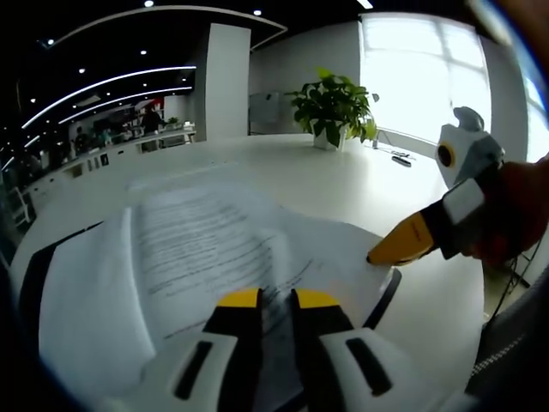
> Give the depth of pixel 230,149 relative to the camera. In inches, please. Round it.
Around 25 in
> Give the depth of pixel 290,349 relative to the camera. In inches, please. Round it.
Around 3 in
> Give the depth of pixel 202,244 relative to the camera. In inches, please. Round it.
Around 6 in
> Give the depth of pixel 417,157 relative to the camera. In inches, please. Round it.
Around 37 in
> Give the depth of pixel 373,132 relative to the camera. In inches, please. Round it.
Around 27 in
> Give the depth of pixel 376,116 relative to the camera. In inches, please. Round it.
Around 73 in
